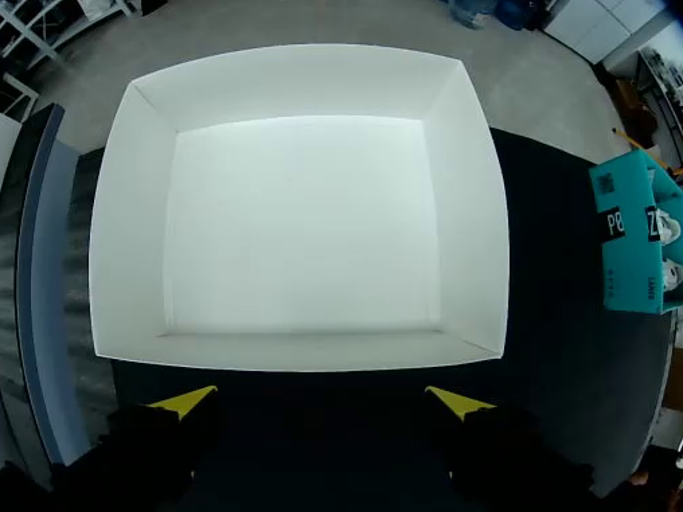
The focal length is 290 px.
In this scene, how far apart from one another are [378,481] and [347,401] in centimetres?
15.3

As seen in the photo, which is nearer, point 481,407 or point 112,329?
point 481,407

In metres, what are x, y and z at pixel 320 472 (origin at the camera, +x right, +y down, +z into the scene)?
(-0.025, 0.304, 0.316)

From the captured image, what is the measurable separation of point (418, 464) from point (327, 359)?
10.74 inches

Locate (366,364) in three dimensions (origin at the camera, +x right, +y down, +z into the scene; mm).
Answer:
(20, 84, 210)

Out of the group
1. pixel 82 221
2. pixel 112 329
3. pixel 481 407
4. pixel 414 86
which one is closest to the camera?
pixel 481 407

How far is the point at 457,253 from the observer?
1.006 ft

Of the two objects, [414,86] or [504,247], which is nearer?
[504,247]

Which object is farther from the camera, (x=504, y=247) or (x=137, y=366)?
(x=137, y=366)

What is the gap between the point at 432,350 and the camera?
250 mm

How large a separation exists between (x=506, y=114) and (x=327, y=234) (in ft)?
1.236

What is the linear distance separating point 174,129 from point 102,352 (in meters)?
0.321

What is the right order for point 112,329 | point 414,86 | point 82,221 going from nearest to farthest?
point 112,329 → point 414,86 → point 82,221

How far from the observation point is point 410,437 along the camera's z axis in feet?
1.083

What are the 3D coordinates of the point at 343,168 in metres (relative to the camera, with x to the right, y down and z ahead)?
(0.004, -0.115, 0.361)

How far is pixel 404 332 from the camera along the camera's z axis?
0.342 meters

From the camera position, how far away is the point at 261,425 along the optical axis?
0.319 m

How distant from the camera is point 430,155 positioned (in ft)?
1.198

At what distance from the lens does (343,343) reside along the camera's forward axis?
288 mm

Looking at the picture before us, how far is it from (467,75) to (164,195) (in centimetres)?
40.3

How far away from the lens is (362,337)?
0.319 m

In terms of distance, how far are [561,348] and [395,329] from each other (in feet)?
1.047

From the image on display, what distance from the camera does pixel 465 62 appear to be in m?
0.347
